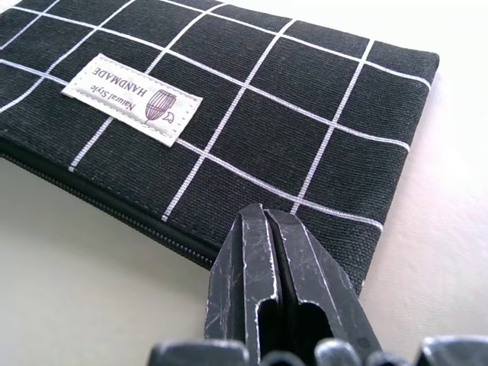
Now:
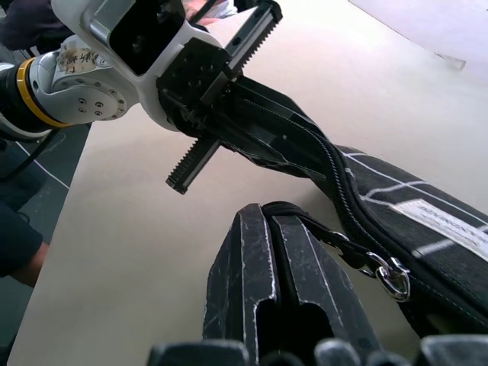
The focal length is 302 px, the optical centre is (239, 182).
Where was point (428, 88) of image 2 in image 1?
out of view
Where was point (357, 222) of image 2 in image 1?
on the gripper
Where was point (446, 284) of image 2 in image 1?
on the gripper
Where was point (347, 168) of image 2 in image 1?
moved
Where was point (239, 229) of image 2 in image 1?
on the gripper
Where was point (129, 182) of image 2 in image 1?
out of view
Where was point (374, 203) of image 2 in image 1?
moved
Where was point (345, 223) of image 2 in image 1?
on the gripper
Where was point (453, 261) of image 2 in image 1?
on the gripper
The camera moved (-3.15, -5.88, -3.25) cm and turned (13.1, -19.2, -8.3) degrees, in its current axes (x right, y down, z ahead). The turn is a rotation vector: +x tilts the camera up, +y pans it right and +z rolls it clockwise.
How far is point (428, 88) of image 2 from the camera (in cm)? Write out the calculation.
In image 1: out of view, so can't triangulate
Estimated depth ~ 26.2 cm
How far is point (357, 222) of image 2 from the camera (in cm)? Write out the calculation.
In image 1: it moves with the camera, so can't triangulate
Estimated depth ~ 9.9 cm
